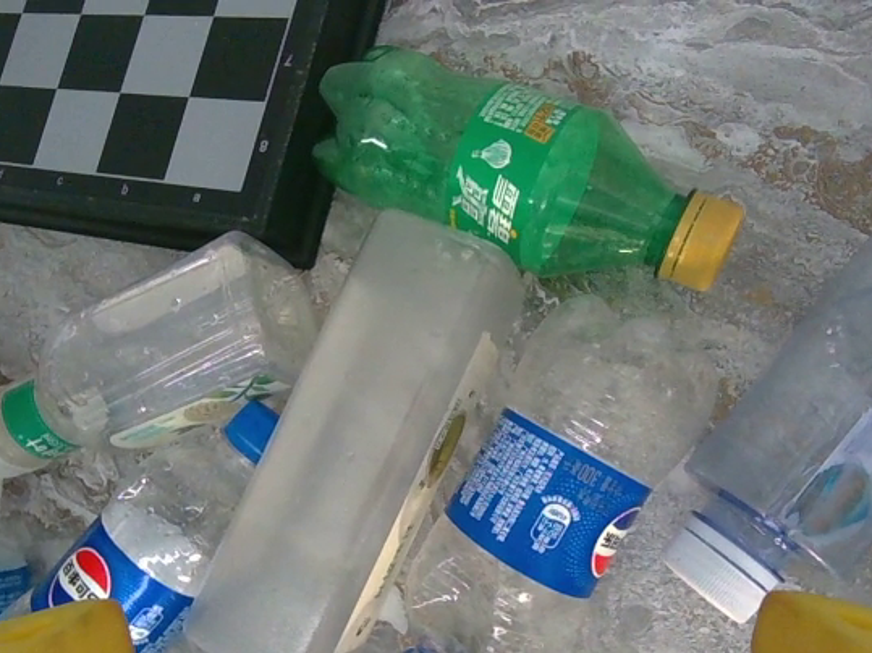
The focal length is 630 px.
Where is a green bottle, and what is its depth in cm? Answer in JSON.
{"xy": [523, 168], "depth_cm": 20.6}
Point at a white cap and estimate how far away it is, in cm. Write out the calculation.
Location: (728, 577)
Edges: (701, 594), (737, 546)
Size in the image = √((737 - 701)² + (594 - 546)²) = 60 px
Physical size ≈ 1.8 cm
Depth = focal length × physical size / size in the image = 630 × 1.8 / 60 = 18.9 cm
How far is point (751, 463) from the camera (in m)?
0.18
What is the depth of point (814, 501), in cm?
17.5
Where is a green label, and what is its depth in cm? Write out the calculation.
Location: (26, 427)
Edges: (8, 389), (55, 457)
Size in the image = √((55 - 8)² + (457 - 389)²) = 83 px
Physical size ≈ 3.5 cm
Depth = focal length × physical size / size in the image = 630 × 3.5 / 83 = 26.6 cm
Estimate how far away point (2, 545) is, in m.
0.29
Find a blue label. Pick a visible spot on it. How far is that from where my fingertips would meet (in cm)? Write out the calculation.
Where the fingertips would meet: pixel (444, 627), depth ≈ 9.3 cm
Blue label: pixel (541, 505), depth ≈ 18.8 cm
Ahead = object depth - fingertip depth = 18.8 - 9.3 = 9.5 cm
Right of the fingertips ≈ 3.0 cm
Down from the fingertips ≈ -0.1 cm
Distance = √(ahead² + right² + down²) = √(9.5² + 3.0² + (-0.1)²) = 10.0 cm
